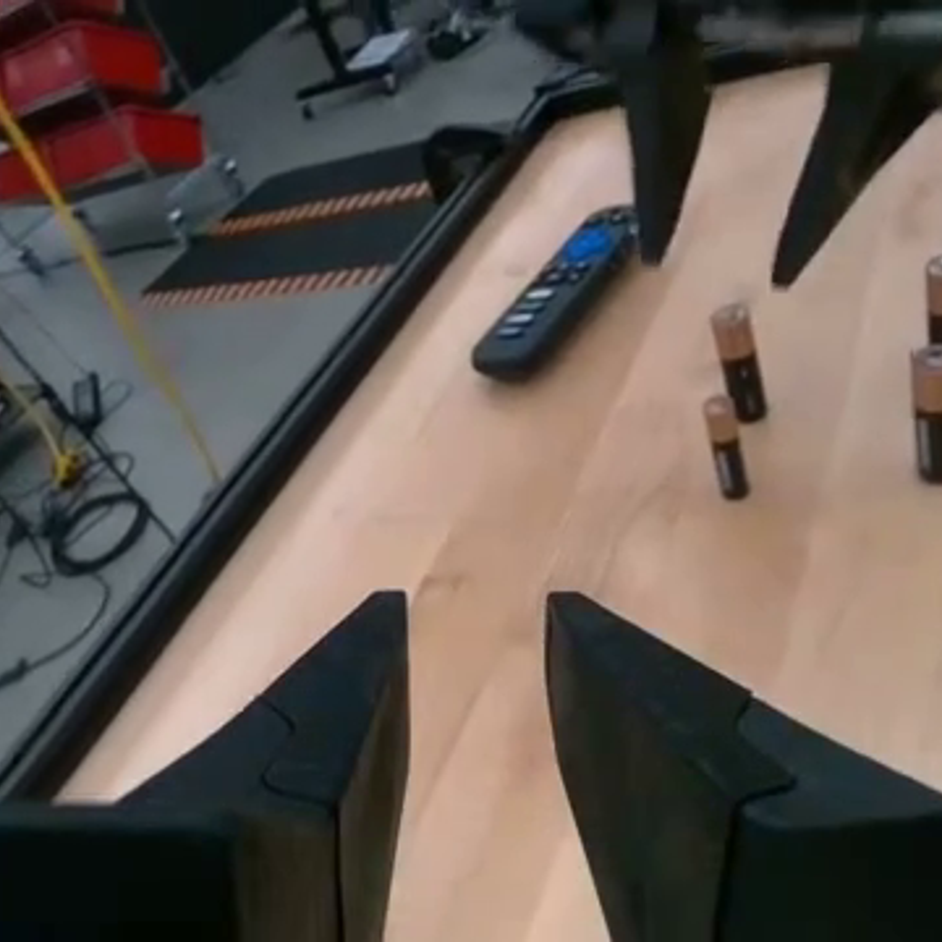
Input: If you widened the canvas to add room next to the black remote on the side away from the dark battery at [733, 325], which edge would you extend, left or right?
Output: left
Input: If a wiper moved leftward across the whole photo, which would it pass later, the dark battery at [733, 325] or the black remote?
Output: the black remote
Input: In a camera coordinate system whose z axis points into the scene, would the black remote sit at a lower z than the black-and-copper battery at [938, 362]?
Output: no
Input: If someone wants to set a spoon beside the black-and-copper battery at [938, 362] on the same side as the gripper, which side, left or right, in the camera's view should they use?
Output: left
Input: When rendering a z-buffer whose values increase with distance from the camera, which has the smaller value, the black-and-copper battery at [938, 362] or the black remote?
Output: the black-and-copper battery
